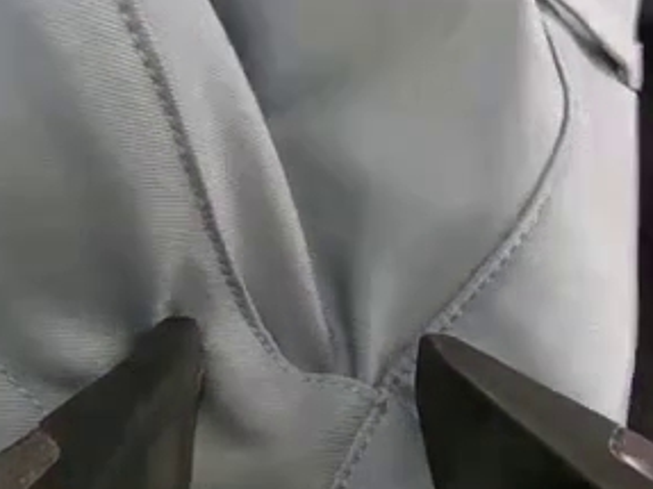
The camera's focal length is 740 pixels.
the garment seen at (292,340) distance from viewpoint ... 11 centimetres.
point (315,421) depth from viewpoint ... 11 centimetres.
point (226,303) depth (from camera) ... 10 centimetres.
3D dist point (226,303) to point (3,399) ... 3 centimetres.
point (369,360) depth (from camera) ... 11 centimetres.
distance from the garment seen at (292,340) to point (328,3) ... 5 centimetres.
